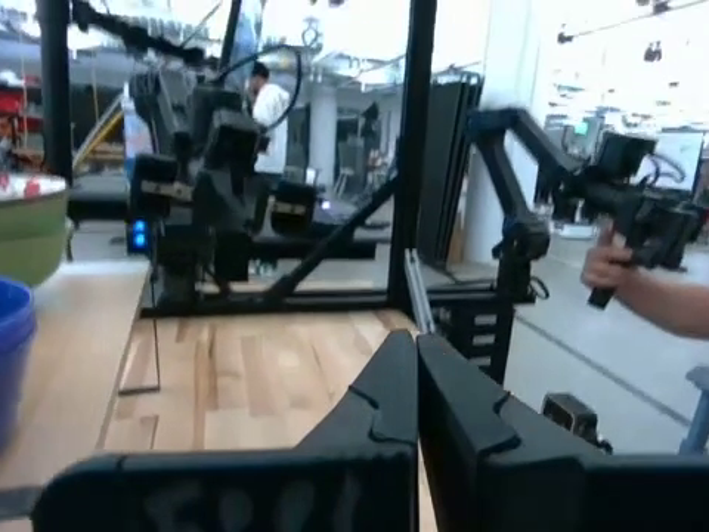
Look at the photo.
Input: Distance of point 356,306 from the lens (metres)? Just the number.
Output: 0.634
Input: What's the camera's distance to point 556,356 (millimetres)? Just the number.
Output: 2048
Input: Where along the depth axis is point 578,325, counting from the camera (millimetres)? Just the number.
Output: 2330
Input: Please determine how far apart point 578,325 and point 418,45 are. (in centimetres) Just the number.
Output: 204.4
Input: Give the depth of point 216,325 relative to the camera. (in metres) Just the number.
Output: 0.564
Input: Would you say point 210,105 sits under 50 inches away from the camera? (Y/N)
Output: Y
